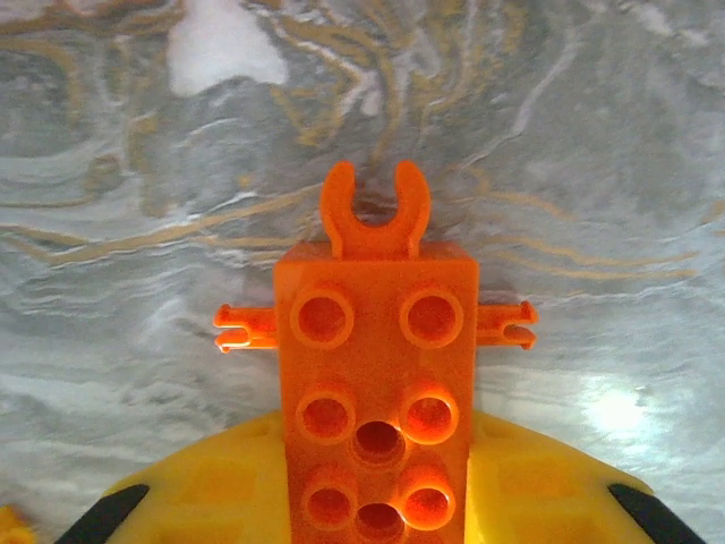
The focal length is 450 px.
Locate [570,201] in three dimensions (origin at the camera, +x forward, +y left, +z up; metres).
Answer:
(0.085, -0.039, 0.014)

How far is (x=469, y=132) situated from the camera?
8.2cm

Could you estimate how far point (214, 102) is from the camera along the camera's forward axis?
0.270 feet

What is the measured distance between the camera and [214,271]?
0.089 metres

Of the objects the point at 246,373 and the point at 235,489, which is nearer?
the point at 235,489

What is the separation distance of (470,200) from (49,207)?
83mm

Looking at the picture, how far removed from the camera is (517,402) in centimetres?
9.4

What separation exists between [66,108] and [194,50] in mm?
27

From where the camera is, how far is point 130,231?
88 millimetres

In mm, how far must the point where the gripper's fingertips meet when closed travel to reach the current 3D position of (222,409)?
33

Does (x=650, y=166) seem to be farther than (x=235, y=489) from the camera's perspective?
Yes

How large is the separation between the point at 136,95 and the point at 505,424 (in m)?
0.091

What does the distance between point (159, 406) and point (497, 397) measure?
0.073 meters

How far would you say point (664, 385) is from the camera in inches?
3.63

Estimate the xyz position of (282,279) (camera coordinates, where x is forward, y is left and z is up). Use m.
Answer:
(0.069, 0.013, -0.001)

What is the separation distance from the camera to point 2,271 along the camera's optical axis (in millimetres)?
90

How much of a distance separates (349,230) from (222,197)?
0.096 ft

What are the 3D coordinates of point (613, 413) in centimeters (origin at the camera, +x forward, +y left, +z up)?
(9.4, -5.2, -3.0)

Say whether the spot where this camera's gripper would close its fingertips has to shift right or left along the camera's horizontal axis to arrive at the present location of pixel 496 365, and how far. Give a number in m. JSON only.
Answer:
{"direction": "right", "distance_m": 0.025}

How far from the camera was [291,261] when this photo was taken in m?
0.070

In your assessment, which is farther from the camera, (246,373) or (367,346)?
(246,373)

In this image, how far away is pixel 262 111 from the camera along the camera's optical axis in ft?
0.270

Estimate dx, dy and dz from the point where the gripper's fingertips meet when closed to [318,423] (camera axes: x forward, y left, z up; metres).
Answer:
(-0.020, 0.009, 0.010)
